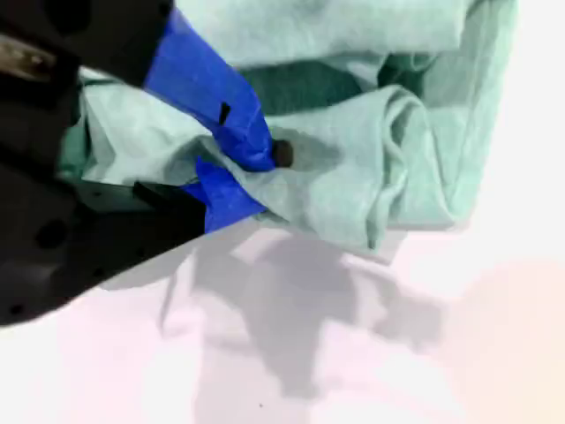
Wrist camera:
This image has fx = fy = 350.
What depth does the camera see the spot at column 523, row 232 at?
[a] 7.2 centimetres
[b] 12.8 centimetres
a
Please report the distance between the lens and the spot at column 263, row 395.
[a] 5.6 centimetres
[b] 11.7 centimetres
b
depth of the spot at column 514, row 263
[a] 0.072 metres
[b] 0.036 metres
a
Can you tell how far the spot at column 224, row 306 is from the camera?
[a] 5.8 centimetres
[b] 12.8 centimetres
b
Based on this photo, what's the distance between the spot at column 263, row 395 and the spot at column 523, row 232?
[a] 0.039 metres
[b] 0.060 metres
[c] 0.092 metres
c
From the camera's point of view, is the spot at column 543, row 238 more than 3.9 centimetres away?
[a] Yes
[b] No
a
